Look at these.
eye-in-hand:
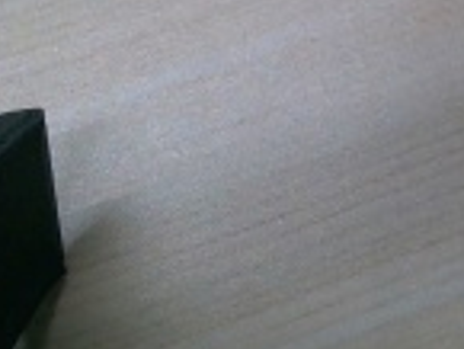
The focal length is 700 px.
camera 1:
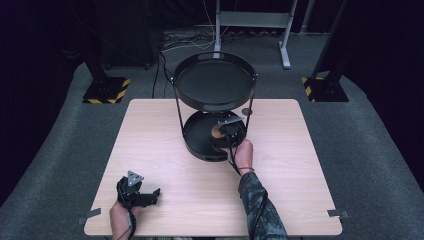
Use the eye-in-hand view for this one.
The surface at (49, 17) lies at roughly 4.8 in from the camera.
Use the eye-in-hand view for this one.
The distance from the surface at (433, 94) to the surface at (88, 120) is 2.2 in.
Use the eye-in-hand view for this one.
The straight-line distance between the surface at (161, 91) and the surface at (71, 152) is 0.7 in.
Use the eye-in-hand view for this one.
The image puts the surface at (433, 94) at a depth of 4.3 in.
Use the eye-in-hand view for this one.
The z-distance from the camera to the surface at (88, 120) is 4.6 in.
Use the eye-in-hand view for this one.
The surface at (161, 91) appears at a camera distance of 4.6 in.
